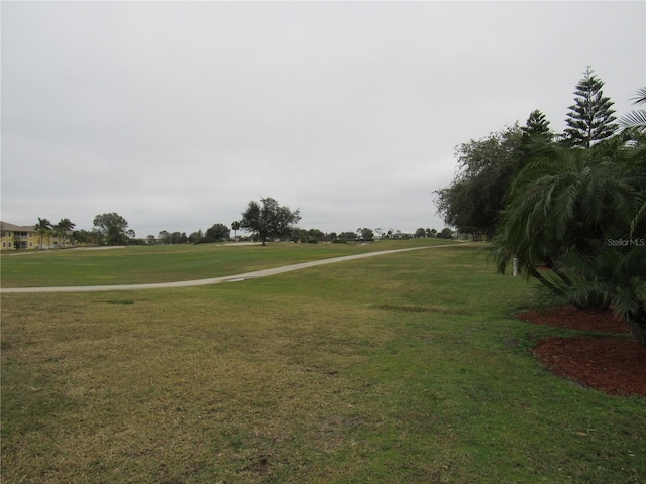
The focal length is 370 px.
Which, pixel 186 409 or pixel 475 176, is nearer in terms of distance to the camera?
pixel 186 409

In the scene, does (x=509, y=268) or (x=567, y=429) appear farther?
(x=509, y=268)

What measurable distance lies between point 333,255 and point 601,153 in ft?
95.9

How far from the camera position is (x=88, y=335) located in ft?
21.9

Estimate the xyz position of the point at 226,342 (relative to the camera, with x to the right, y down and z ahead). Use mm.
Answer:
(-1697, 1768, 6484)

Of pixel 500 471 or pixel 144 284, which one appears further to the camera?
pixel 144 284

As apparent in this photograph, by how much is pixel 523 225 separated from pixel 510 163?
94.9ft

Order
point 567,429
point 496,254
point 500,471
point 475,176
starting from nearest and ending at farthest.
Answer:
point 500,471 → point 567,429 → point 496,254 → point 475,176

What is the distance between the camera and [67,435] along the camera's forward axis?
3404 millimetres

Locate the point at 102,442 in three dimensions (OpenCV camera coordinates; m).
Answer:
(-1.97, 1.79, 3.28)

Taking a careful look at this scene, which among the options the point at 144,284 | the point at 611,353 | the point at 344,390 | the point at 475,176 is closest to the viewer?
the point at 344,390

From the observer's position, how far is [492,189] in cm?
3350

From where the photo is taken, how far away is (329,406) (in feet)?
13.2

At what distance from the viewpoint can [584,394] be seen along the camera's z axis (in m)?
4.46

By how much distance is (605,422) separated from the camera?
3.74 m

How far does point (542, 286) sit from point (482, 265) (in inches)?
625

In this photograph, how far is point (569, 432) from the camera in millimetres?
3557

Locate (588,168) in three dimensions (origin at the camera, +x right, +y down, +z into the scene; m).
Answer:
(4.14, -1.14, 5.73)

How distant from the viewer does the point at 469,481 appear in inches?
110

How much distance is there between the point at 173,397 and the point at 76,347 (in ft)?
9.40

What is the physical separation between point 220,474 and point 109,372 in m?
2.87

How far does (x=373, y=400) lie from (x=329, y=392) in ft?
1.78

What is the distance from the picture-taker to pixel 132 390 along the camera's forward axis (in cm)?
434
